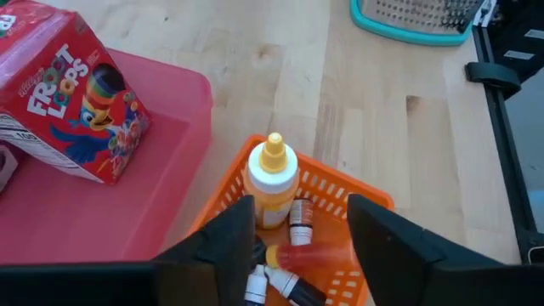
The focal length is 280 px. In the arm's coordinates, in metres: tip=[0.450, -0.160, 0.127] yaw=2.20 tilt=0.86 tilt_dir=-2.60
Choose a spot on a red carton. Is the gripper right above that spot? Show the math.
Red carton: at (76, 119)
Spot straight below the gripper: (275, 250)
Gap right in the image ≈ -0.139 m
Gap up in the image ≈ 0.075 m
Image right, in the arm's axes = (cos(yaw), sin(yaw)) = (cos(2.20), sin(2.20)) = (-0.589, 0.808)
Image up, in the arm's axes = (-sin(yaw), cos(yaw)) = (-0.808, -0.589)
Move = gap right × image right + gap up × image up = -0.139 × (-0.589, 0.808) + 0.075 × (-0.808, -0.589) = (0.021, -0.156) m
New position = tip + move = (0.450, -0.160) + (0.021, -0.156) = (0.471, -0.316) m
Distance to move = √(0.021² + (-0.156)²) = 0.157 m
Lined up (within 0.02 m)? 0.157 ≥ 0.02, so no
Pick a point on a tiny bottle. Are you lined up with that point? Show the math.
Tiny bottle: at (295, 289)
Spot straight below the gripper: (275, 250)
Gap right in the image ≈ 0.013 m
Gap up in the image ≈ -0.026 m
Image right, in the arm's axes = (cos(yaw), sin(yaw)) = (cos(2.20), sin(2.20)) = (-0.589, 0.808)
Image up, in the arm's axes = (-sin(yaw), cos(yaw)) = (-0.808, -0.589)
Move = gap right × image right + gap up × image up = 0.013 × (-0.589, 0.808) + (-0.026) × (-0.808, -0.589) = (0.013, 0.026) m
New position = tip + move = (0.450, -0.160) + (0.013, 0.026) = (0.463, -0.134) m
Distance to move = √(0.013² + 0.026²) = 0.029 m
Lined up (within 0.02 m)? 0.029 ≥ 0.02, so no
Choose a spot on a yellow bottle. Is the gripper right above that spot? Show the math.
Yellow bottle: at (270, 171)
Spot straight below the gripper: (275, 250)
Gap right in the image ≈ -0.010 m
Gap up in the image ≈ 0.026 m
Image right, in the arm's axes = (cos(yaw), sin(yaw)) = (cos(2.20), sin(2.20)) = (-0.589, 0.808)
Image up, in the arm's axes = (-sin(yaw), cos(yaw)) = (-0.808, -0.589)
Move = gap right × image right + gap up × image up = -0.010 × (-0.589, 0.808) + 0.026 × (-0.808, -0.589) = (-0.015, -0.023) m
New position = tip + move = (0.450, -0.160) + (-0.015, -0.023) = (0.435, -0.183) m
Distance to move = √((-0.015)² + (-0.023)²) = 0.027 m
Lined up (within 0.02 m)? 0.027 ≥ 0.02, so no
